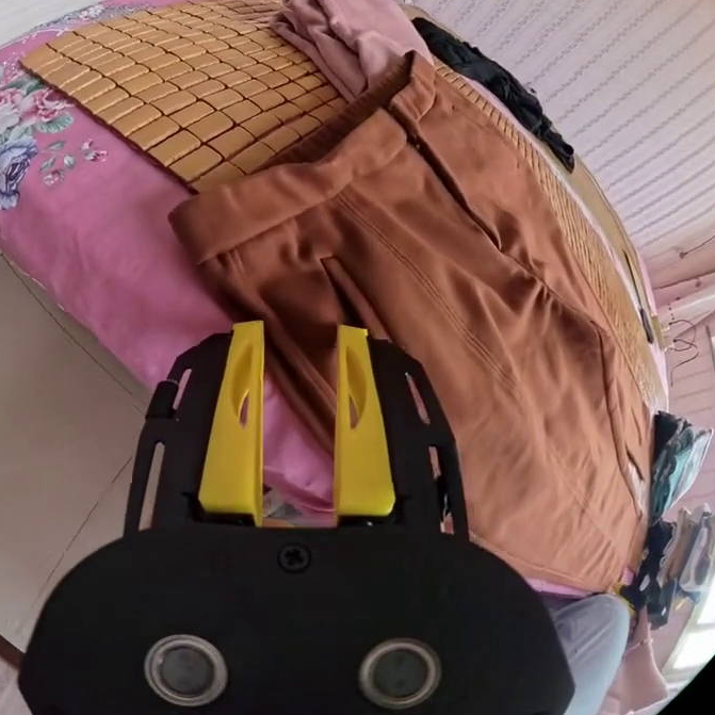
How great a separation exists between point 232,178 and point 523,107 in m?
1.161

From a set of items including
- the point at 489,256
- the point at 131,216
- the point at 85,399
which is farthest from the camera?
the point at 85,399

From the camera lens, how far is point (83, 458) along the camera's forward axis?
453mm

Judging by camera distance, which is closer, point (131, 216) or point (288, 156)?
point (131, 216)

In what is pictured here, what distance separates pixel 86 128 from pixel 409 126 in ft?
0.950

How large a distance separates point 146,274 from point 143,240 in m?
0.025

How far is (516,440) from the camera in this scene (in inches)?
9.62

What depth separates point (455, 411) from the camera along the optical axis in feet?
0.705

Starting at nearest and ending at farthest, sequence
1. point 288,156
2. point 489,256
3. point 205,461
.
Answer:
point 205,461 < point 288,156 < point 489,256

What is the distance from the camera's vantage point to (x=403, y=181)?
0.237 meters

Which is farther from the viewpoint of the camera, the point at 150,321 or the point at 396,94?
the point at 396,94

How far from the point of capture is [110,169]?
0.139 m

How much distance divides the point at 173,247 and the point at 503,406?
0.277 metres

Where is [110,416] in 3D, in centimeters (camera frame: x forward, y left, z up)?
(50.5, 53.0, -14.6)

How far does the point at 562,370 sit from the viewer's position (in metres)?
0.330

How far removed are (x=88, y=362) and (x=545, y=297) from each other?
0.831 metres

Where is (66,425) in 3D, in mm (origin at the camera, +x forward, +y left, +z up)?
(443, 618, -174)

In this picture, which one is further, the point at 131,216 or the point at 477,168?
the point at 477,168

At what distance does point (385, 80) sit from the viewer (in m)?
0.240

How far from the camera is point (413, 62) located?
254 mm

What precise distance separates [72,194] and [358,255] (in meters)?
0.217

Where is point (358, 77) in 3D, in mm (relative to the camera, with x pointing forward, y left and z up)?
(256, -17, 325)

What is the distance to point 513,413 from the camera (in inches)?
9.59
